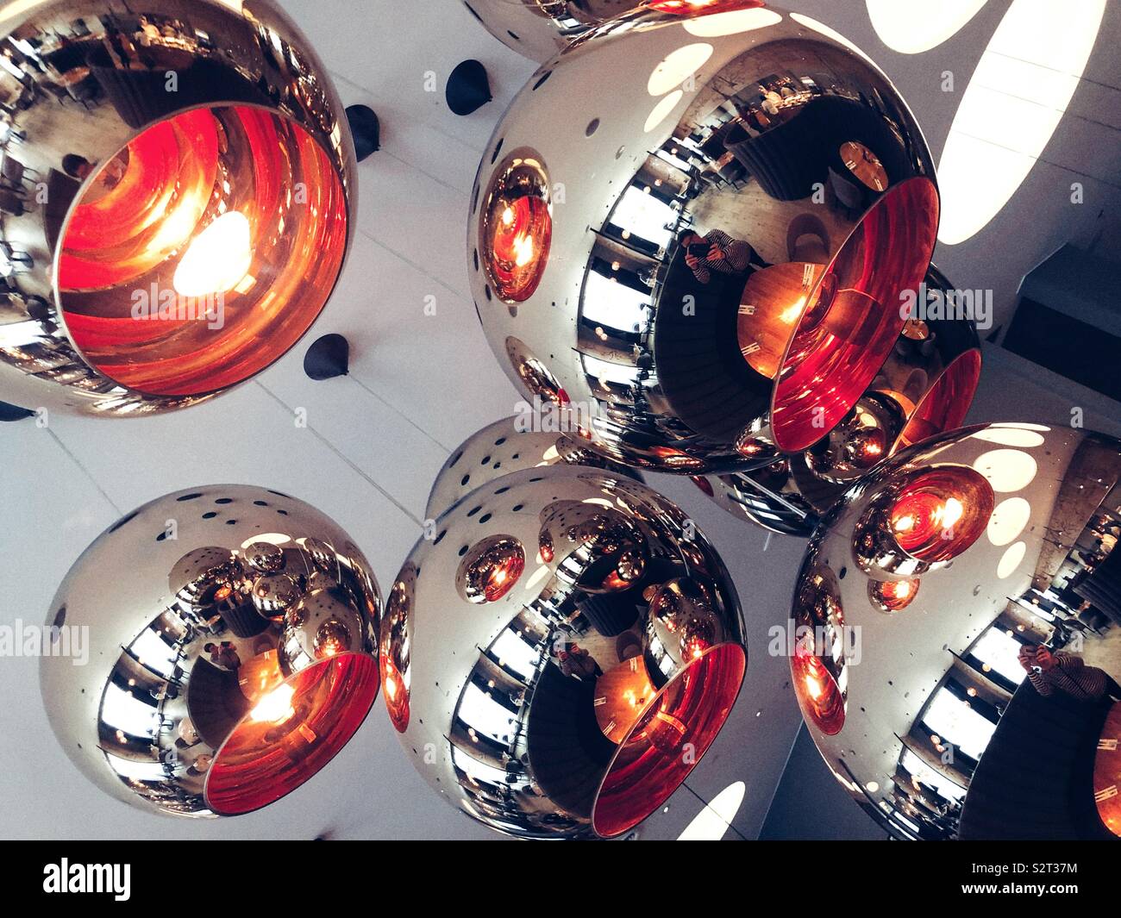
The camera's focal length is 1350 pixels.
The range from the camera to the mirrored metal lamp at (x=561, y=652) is one hundred fifty-four centimetres.
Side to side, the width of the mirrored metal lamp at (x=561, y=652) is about forty-four centimetres.
